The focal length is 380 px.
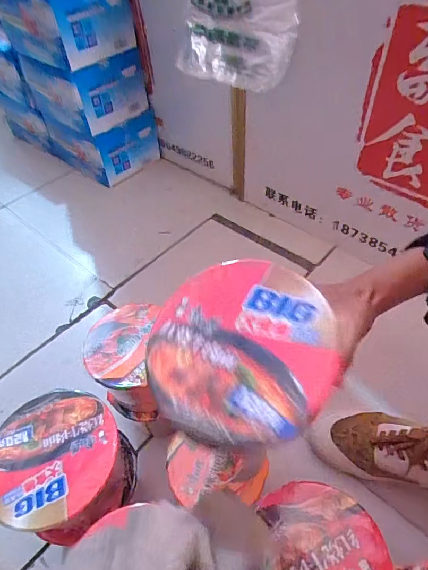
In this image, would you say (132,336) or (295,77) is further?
(295,77)

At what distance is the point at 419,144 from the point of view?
64.1cm

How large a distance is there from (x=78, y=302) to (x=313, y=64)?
665mm

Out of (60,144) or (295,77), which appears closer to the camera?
(295,77)

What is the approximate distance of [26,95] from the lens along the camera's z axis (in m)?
1.135

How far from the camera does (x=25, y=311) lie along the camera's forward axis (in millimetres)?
845

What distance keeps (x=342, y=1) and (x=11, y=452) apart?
2.550ft

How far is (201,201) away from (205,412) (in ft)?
2.803

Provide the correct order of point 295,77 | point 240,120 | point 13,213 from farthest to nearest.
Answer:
point 13,213 > point 240,120 > point 295,77

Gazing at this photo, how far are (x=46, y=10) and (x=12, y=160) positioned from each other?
63.9 cm

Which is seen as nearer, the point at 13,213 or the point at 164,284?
the point at 164,284

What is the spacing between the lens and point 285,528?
373 mm

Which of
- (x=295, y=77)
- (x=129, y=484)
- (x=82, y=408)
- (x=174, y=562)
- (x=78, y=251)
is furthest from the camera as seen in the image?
(x=78, y=251)

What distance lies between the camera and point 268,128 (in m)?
0.820

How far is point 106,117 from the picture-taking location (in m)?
1.008

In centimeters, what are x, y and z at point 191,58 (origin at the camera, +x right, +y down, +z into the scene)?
(-4.1, -42.3, 71.7)

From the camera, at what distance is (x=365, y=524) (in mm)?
370

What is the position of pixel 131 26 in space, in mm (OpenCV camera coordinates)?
(-198, -619, 921)

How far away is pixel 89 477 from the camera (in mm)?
404

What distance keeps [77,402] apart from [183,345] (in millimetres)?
235

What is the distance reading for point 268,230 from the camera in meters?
1.001

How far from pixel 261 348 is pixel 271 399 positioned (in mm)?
36

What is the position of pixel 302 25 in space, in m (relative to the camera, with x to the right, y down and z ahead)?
(0.149, -0.438, 0.648)
